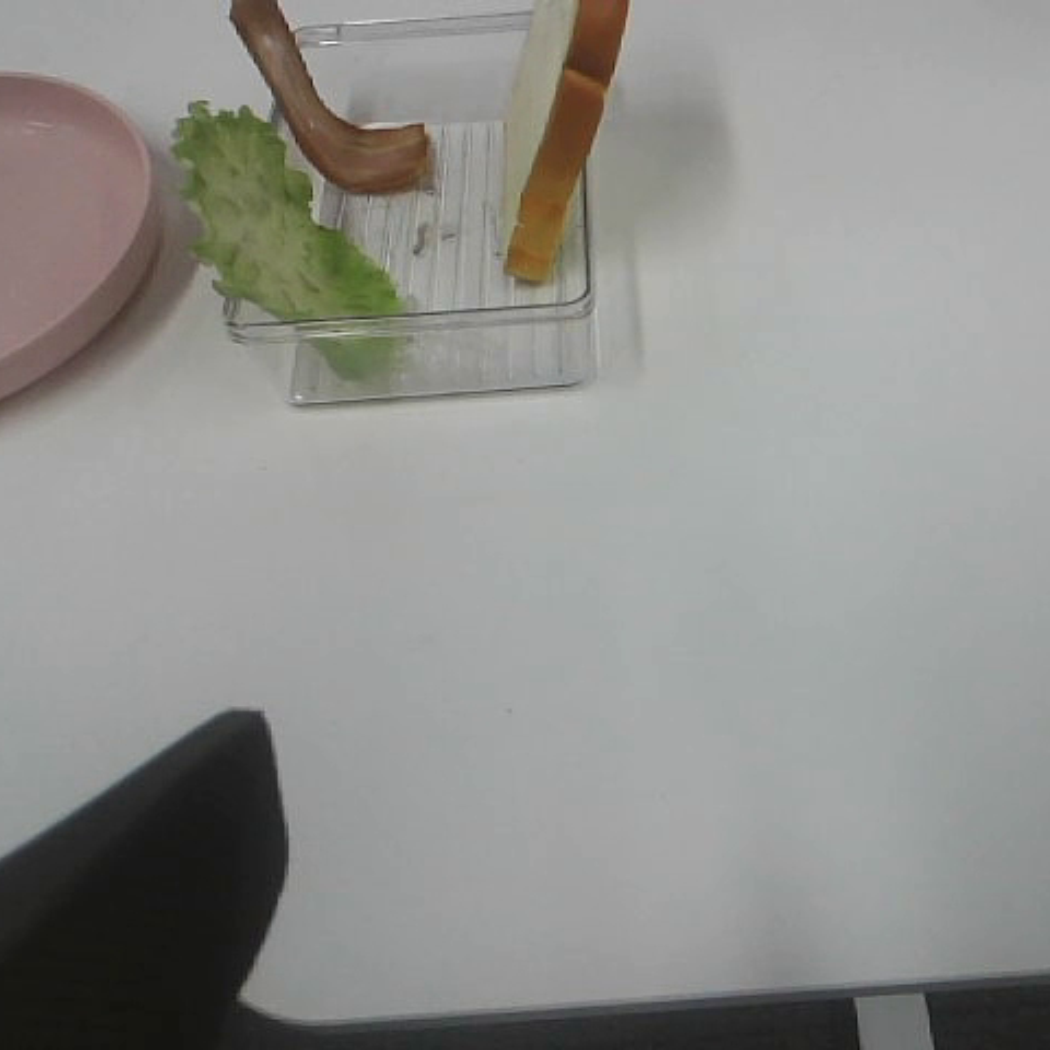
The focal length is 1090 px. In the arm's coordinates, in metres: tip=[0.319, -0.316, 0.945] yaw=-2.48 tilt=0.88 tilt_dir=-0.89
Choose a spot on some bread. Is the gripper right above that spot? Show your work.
Bread: at (569, 55)
Where the gripper would land: (673, 971)
Gap right in the image ≈ -0.033 m
Gap up in the image ≈ 0.282 m
Image right, in the arm's axes = (cos(yaw), sin(yaw)) = (cos(-2.48), sin(-2.48)) = (-0.789, -0.614)
Image up, in the arm's axes = (-sin(yaw), cos(yaw)) = (0.614, -0.789)
Move = gap right × image right + gap up × image up = -0.033 × (-0.789, -0.614) + 0.282 × (0.614, -0.789) = (0.199, -0.202) m
Goal = tip + move = (0.319, -0.316) + (0.199, -0.202) = (0.518, -0.518) m
Length of the move = √(0.199² + (-0.202)²) = 0.284 m
Lined up (within 0.02 m)? 0.284 ≥ 0.02, so no
